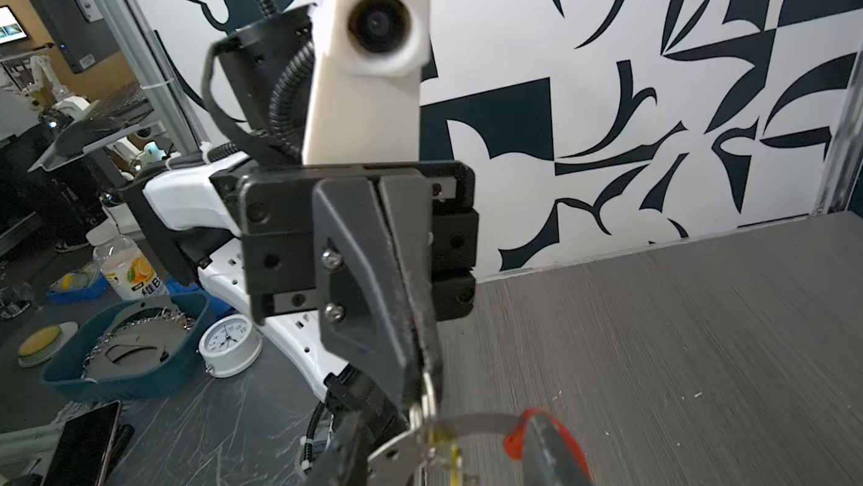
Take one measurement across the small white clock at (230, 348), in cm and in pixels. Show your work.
Actual size ≈ 8.7 cm
Endpoints: (214, 324), (244, 368)
Size in the image = √((244 − 214)² + (368 − 324)²) = 53 px
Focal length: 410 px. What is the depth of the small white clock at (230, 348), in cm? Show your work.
Depth = focal length × actual size / size in the image = 410 × 8.7 / 53 = 67.3 cm
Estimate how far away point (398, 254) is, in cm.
13.8
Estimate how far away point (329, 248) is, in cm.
15.5
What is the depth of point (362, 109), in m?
0.162
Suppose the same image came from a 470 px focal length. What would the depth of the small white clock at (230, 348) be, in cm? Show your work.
Depth = focal length × actual size / size in the image = 470 × 8.7 / 53 = 77.2 cm
